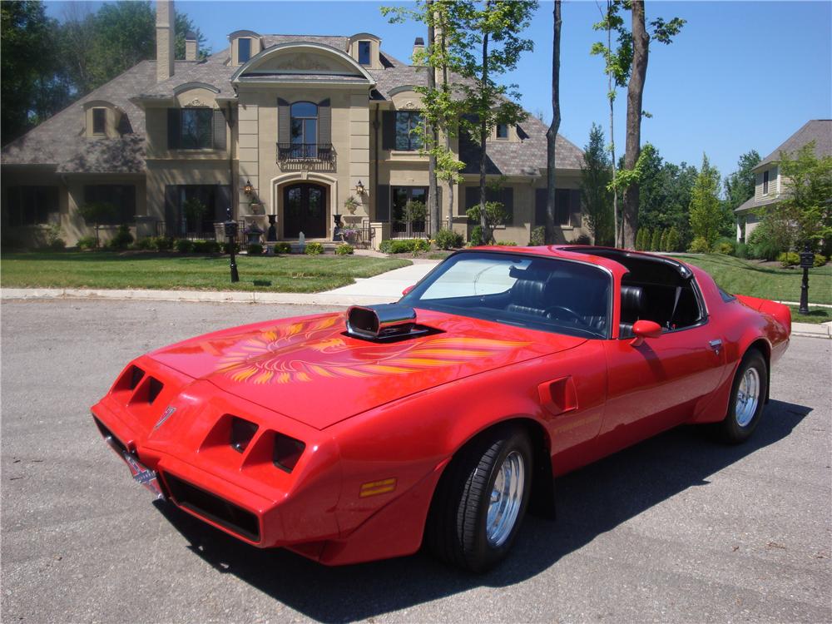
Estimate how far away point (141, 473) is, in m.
3.09
